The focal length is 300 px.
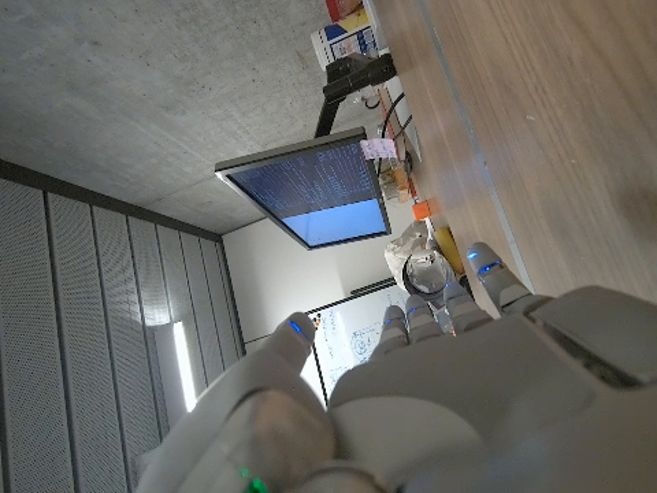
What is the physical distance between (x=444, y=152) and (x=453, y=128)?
8.6cm

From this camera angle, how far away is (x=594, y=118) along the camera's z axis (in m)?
0.122

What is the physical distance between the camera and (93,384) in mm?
1450

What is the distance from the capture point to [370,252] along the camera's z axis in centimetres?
242.2

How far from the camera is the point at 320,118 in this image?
937 millimetres

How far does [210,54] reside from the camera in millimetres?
1218

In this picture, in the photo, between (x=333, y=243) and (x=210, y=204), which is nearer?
(x=333, y=243)

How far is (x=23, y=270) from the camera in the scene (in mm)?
1378

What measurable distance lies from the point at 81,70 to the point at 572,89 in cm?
149.4

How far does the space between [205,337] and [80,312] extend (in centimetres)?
79.4

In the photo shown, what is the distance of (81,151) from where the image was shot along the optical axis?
4.983ft

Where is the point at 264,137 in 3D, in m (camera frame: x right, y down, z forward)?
(-0.331, -0.536, 1.718)

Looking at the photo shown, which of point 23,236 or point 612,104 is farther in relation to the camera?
point 23,236

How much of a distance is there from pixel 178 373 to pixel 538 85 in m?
1.975

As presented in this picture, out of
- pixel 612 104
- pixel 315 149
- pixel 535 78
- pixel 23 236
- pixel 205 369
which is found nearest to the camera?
pixel 612 104

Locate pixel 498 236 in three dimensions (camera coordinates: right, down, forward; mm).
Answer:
(169, -9, 283)

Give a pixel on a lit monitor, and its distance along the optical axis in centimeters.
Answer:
[314, 199], 94.0 centimeters

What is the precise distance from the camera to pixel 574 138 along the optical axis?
139 millimetres
